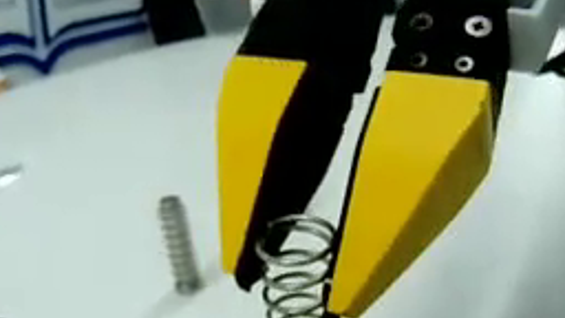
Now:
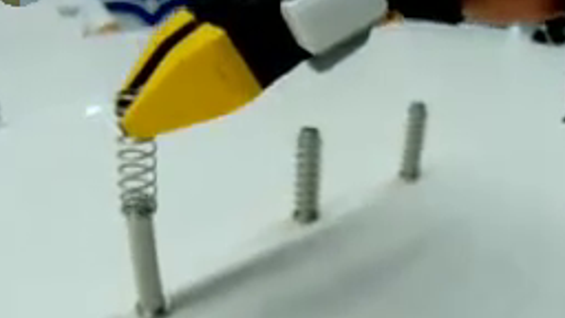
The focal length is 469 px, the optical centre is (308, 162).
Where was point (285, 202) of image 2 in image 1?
[165, 275]
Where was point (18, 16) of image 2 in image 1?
out of view
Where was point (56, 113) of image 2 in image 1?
out of view
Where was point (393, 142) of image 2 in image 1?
hidden
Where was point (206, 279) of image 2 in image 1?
out of view
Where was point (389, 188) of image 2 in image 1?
hidden
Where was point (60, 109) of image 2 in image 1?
out of view
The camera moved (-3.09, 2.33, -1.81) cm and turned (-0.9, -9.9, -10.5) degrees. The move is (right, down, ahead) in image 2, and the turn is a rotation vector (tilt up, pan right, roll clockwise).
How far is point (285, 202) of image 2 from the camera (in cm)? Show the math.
Same point in image 1: (165, 275)
Lens distortion: too large to triangulate
Depth by eye ≈ 30.7 cm
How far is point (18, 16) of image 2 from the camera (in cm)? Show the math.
Same point in image 1: out of view, so can't triangulate
Depth by eye ≈ 107.3 cm
